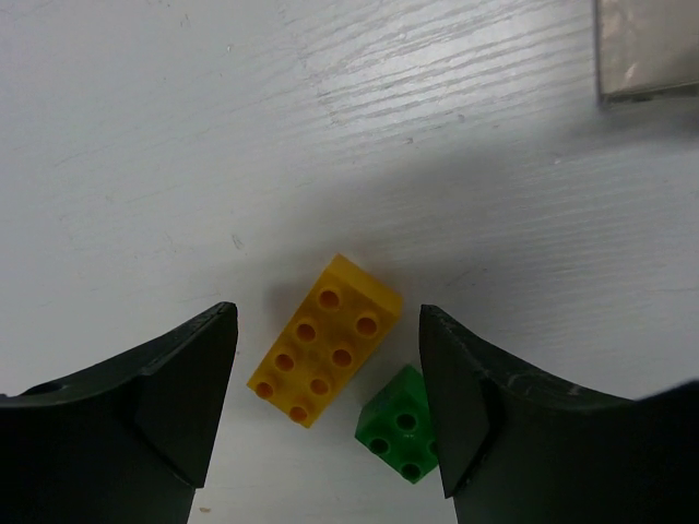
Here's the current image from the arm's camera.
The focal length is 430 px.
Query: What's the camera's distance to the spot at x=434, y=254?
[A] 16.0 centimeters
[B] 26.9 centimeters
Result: A
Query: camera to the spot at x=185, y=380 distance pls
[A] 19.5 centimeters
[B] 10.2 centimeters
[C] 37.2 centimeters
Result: B
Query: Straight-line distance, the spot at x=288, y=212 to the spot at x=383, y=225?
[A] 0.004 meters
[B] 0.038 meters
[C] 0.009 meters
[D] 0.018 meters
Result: B
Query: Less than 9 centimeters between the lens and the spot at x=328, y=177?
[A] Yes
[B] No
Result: B
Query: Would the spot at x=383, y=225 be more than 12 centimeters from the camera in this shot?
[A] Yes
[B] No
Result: A
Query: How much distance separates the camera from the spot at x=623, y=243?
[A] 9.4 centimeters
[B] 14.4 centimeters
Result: B
